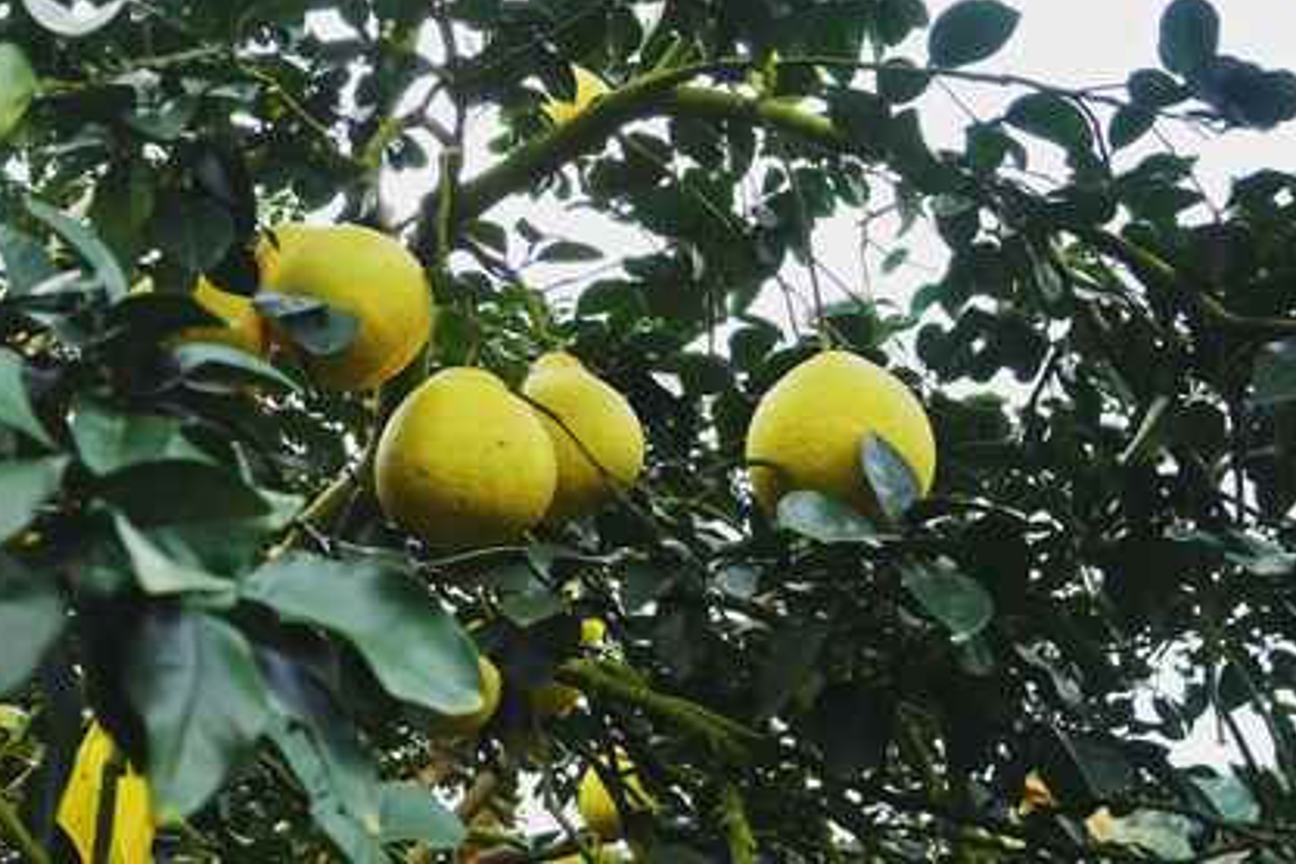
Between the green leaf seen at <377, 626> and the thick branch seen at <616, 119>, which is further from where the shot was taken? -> the thick branch
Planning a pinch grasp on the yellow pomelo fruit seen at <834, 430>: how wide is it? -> approx. 13.5 centimeters
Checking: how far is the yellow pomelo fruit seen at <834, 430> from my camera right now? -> approx. 171.0 centimeters
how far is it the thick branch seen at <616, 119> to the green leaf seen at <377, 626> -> approx. 74.5 centimeters
